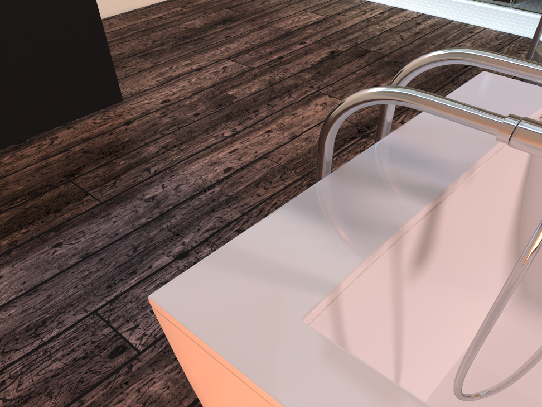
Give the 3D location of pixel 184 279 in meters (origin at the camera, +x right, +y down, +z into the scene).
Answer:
(-0.10, 0.08, 0.55)

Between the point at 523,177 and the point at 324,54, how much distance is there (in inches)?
80.8

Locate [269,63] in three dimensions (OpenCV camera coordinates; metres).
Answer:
(-0.01, -0.75, 2.70)

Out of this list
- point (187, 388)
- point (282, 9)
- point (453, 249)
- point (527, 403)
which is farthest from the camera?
point (282, 9)

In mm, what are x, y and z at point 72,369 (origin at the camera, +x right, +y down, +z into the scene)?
(-505, 421, 1238)

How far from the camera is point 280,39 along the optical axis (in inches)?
117

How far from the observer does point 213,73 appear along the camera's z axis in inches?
103

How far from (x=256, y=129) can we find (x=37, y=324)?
1.18 meters

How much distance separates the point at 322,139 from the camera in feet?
2.25

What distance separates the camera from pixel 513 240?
0.97 metres

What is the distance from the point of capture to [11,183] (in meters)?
1.85

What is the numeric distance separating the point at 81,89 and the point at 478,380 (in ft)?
6.43

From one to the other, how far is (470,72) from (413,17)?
2.88 ft

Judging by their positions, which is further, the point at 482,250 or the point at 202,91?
the point at 202,91

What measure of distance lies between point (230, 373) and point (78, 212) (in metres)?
1.39

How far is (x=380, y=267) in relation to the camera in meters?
0.60

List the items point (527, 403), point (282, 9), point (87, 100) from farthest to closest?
point (282, 9)
point (87, 100)
point (527, 403)

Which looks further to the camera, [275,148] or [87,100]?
[87,100]

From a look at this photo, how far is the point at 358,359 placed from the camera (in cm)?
47

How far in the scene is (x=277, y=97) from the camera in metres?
2.38

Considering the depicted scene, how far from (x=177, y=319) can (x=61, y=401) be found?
0.86 m

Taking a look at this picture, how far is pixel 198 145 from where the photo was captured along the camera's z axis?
2.05 m

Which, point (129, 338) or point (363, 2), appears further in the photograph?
point (363, 2)
